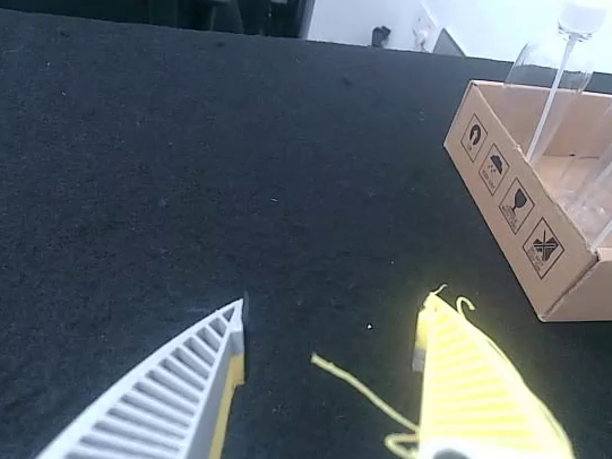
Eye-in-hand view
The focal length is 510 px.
distance from the box located at column 519, row 225 to pixel column 582, row 236 ... 1.7 inches
the box located at column 519, row 225 depth (from camera) ... 10.9 inches
pixel column 532, row 84 range from camera ... 12.7 inches
pixel column 131, row 362 depth ... 8.3 inches
distance camera to pixel column 369, row 358 ... 9.1 inches
nearest to cam (pixel column 582, row 236|pixel column 579, row 13) ... Pixel column 582, row 236
